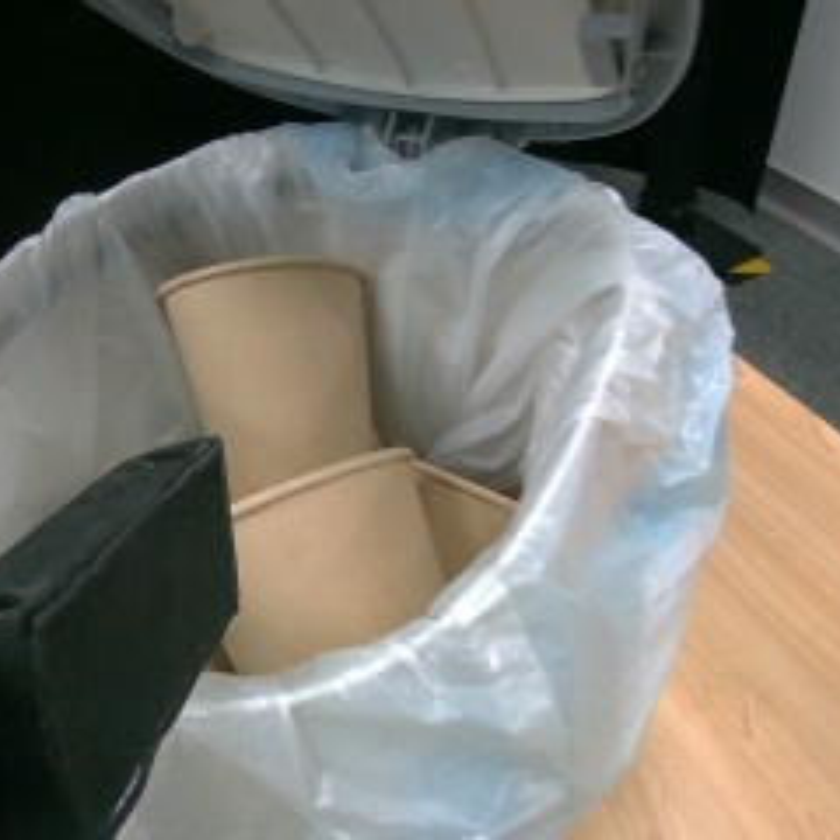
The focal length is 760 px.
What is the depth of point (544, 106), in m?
0.231
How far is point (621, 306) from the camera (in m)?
0.199
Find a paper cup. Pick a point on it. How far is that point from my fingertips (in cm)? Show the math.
Where the fingertips would meet: at (562, 464), depth ≈ 11.2 cm
Paper cup: at (264, 316), depth ≈ 25.4 cm
Ahead = object depth − fingertip depth = 25.4 − 11.2 = 14.2 cm
Right of the fingertips ≈ -8.8 cm
Down from the fingertips ≈ -4.1 cm
Distance = √(ahead² + right² + down²) = √(14.2² + (-8.8)² + (-4.1)²) = 17.2 cm
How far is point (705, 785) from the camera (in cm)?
34.2
